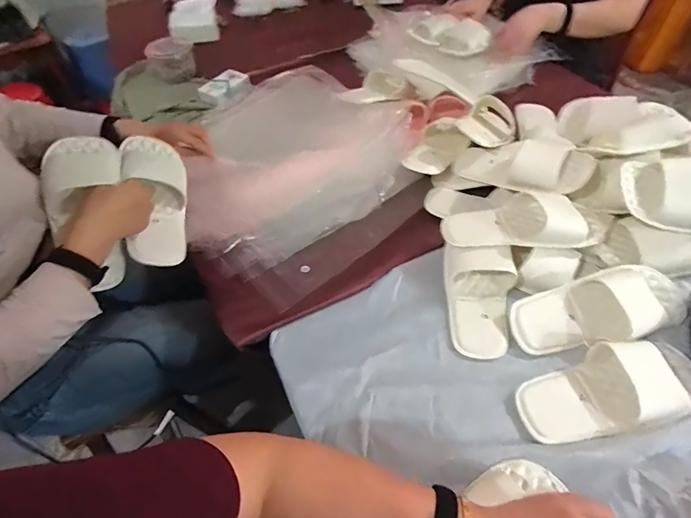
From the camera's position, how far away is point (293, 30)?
1258mm

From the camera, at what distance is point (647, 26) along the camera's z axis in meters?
2.122

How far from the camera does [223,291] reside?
0.665m

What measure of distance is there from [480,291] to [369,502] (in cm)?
35.8

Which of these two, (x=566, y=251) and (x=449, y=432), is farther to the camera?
(x=566, y=251)

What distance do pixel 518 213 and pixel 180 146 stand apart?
1.991 ft

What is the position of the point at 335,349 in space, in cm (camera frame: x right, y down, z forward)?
(-1.3, 12.8, 58.3)

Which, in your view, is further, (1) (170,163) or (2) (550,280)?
(1) (170,163)

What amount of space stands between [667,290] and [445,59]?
72.9 centimetres

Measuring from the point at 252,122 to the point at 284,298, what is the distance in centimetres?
49.5

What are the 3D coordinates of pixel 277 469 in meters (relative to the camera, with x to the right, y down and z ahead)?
(-0.058, 0.180, 0.349)

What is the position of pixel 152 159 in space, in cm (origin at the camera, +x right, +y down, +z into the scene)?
(-32.5, -16.8, 69.3)

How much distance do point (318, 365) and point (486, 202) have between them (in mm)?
435

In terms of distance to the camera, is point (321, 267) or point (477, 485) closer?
point (477, 485)

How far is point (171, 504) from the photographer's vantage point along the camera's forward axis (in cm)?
30.0

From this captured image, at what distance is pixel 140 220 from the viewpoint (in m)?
0.573

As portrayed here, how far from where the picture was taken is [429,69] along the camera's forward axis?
944 millimetres

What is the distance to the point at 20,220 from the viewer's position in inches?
21.26

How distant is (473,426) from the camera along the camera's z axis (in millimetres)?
514

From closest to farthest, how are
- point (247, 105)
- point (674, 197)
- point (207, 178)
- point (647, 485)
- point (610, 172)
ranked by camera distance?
point (647, 485)
point (674, 197)
point (610, 172)
point (207, 178)
point (247, 105)

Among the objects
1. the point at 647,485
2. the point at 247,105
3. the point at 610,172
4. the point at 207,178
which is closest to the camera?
the point at 647,485

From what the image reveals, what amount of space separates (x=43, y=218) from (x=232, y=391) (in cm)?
50.9

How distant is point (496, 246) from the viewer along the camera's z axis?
61.2cm
